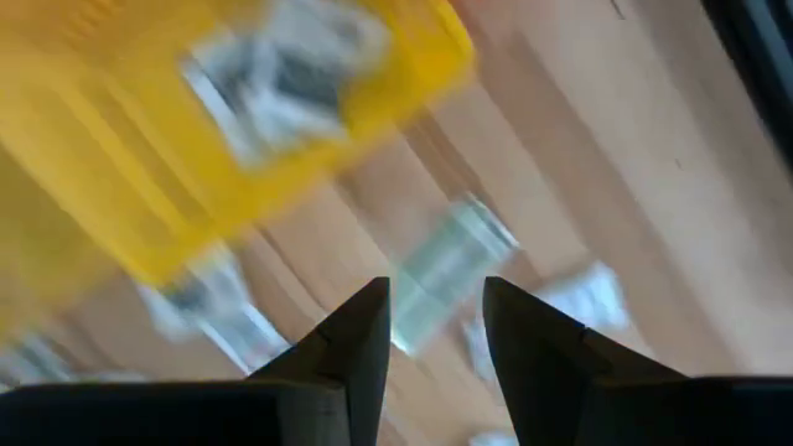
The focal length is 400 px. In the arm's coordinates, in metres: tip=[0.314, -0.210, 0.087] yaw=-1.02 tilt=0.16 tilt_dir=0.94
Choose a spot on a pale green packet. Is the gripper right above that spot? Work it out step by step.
Pale green packet: pixel (441, 279)
Where the gripper would land: (437, 220)
Error right in the image ≈ 0.003 m
Error up in the image ≈ -0.031 m
Image right, in the arm's axes = (cos(yaw), sin(yaw)) = (cos(-1.02), sin(-1.02)) = (0.523, -0.852)
Image up, in the arm's axes = (-sin(yaw), cos(yaw)) = (0.852, 0.523)
Move = error right × image right + error up × image up = 0.003 × (0.523, -0.852) + (-0.031) × (0.852, 0.523) = (-0.025, -0.019) m
Goal = tip + move = (0.314, -0.210) + (-0.025, -0.019) = (0.289, -0.229) m
Length of the move = √((-0.025)² + (-0.019)²) = 0.031 m
Lined up (within 0.02 m)? 0.031 ≥ 0.02, so no
